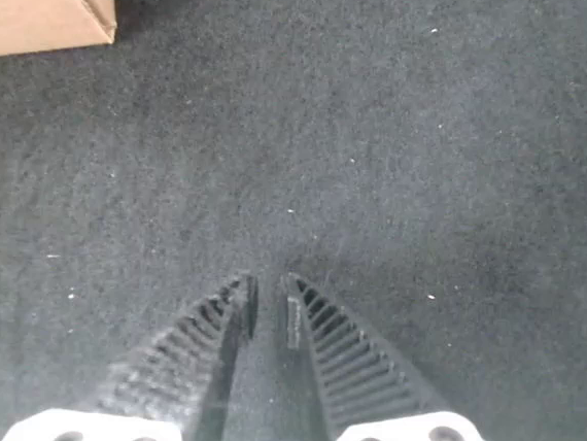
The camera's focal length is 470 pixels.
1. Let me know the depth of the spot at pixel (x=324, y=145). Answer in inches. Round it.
The camera is 6 inches from the spot at pixel (x=324, y=145).
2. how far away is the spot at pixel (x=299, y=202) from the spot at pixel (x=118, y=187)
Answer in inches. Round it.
Approximately 2 inches.
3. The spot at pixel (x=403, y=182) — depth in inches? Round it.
Depth: 6 inches.
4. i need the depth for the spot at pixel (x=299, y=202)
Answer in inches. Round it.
Looks like 6 inches.
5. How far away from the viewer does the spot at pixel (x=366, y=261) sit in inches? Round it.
Roughly 6 inches.
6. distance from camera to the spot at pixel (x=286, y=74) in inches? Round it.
6 inches from the camera.
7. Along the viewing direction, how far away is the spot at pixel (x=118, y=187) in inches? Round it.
6 inches.
